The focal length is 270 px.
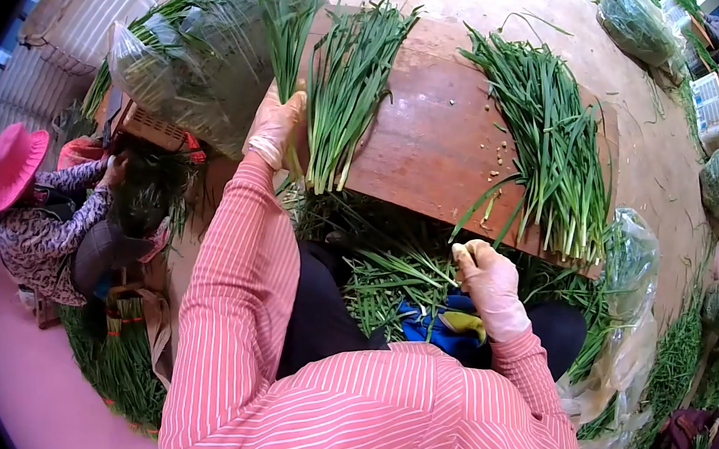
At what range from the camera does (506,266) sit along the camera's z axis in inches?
12.21

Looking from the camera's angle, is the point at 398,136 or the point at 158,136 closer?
the point at 398,136

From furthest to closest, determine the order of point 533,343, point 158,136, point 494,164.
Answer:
1. point 158,136
2. point 494,164
3. point 533,343

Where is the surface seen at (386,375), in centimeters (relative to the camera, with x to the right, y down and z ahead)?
(2.4, 14.5, 23.0)

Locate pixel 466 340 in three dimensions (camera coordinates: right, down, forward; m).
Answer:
(0.203, 0.223, 0.460)

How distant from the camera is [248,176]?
0.975 feet

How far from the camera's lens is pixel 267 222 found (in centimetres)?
33.1

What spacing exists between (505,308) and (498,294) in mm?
21

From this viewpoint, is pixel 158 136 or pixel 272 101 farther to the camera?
pixel 158 136

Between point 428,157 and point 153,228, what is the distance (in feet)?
3.452

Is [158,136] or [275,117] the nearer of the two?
[275,117]

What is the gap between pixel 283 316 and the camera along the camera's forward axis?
32.4 cm

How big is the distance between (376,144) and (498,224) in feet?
0.834

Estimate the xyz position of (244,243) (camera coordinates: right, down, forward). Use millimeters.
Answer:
(-131, 20, 288)

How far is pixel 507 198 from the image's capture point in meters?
0.423

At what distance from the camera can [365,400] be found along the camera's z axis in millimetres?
195

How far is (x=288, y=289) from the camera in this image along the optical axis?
0.336 metres

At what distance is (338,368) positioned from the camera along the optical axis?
231 mm

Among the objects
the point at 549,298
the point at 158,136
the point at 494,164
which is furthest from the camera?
the point at 158,136

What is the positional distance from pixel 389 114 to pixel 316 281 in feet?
1.017

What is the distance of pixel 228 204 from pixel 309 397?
222 mm

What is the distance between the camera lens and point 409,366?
25.4 cm

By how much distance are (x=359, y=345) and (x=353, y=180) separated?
0.274 metres
